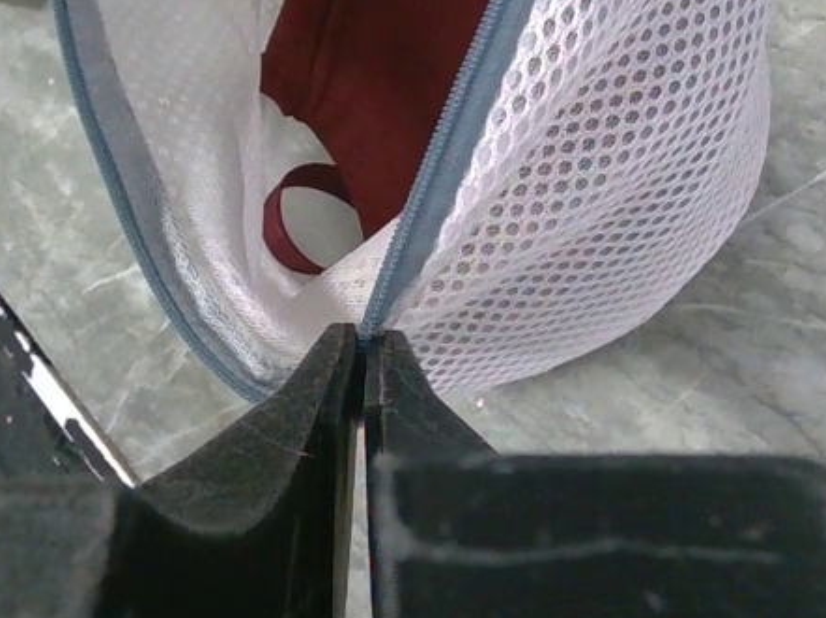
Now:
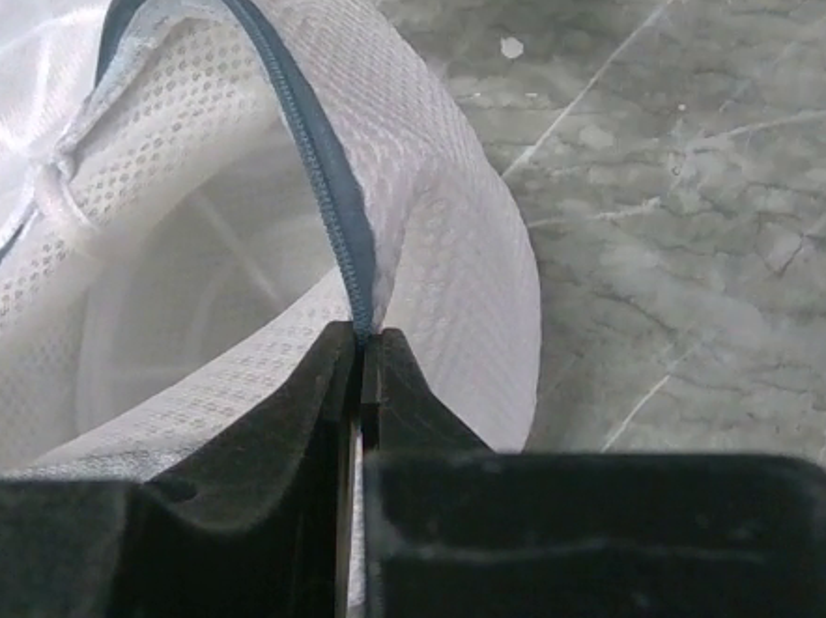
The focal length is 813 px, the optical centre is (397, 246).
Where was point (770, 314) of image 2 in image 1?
out of view
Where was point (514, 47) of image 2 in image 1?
hidden
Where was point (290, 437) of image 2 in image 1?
on the gripper
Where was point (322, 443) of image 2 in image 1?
on the gripper
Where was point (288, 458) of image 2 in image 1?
on the gripper
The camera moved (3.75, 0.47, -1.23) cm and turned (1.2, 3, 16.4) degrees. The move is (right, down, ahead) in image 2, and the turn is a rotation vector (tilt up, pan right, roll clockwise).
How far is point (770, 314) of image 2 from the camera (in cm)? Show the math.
In image 1: out of view, so can't triangulate
Depth by eye ~ 21.9 cm
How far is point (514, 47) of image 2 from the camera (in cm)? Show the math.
In image 1: hidden, so can't triangulate
Depth by eye ~ 25.4 cm
